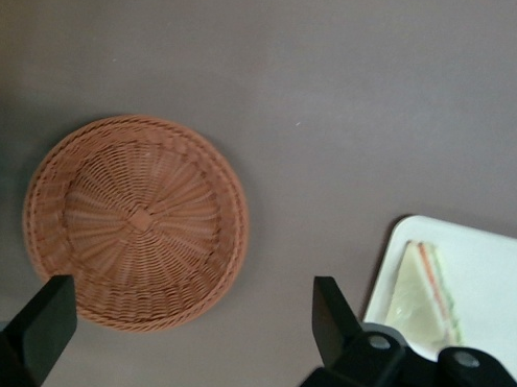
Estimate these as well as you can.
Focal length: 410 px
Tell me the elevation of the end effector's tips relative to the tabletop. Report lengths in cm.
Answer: 40.9
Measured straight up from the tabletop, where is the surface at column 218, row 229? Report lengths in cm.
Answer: 1.9
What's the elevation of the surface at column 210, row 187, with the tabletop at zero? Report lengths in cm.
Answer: 1.9
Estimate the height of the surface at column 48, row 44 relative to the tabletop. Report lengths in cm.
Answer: 0.0
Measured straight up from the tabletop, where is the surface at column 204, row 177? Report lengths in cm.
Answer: 1.9
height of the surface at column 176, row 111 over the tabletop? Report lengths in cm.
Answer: 0.0
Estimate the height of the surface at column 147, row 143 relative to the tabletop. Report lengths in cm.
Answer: 1.7
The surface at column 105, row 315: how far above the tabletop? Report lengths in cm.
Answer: 4.6
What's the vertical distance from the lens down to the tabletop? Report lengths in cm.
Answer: 56.4
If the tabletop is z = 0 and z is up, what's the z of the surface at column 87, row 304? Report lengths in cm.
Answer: 4.3
